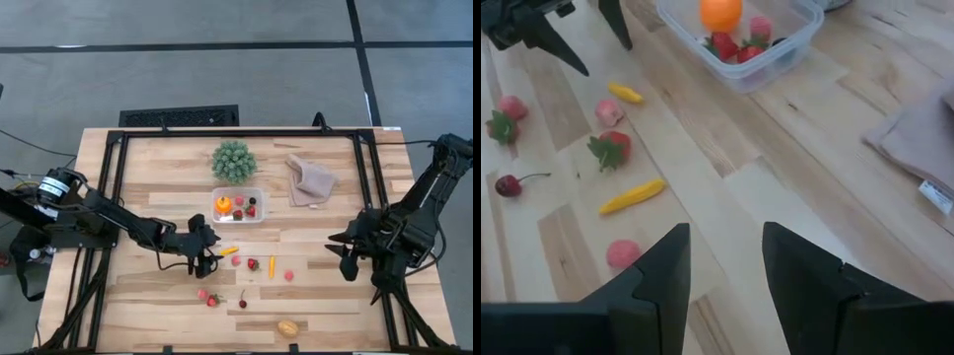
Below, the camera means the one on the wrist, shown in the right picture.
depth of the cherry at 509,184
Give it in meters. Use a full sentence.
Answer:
The cherry at 509,184 lies at roughly 0.333 m from the camera.
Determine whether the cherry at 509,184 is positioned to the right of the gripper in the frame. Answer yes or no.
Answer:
no
